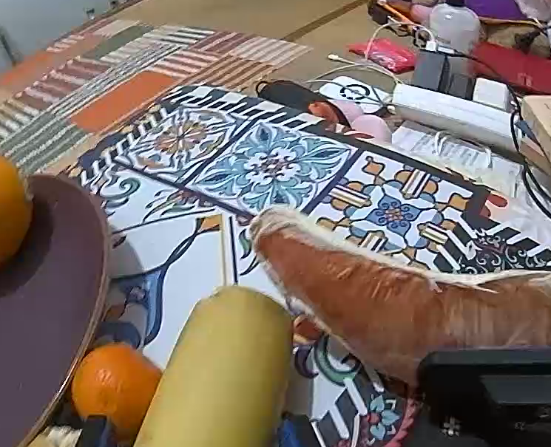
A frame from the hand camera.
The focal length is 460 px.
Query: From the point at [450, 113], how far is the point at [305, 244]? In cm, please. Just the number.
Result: 44.0
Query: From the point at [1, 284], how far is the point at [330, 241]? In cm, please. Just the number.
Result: 16.3
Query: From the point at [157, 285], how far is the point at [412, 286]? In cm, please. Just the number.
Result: 11.2
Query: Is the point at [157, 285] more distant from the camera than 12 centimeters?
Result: yes
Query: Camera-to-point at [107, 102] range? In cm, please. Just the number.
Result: 75.2
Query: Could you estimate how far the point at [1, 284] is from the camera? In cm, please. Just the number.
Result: 19.4
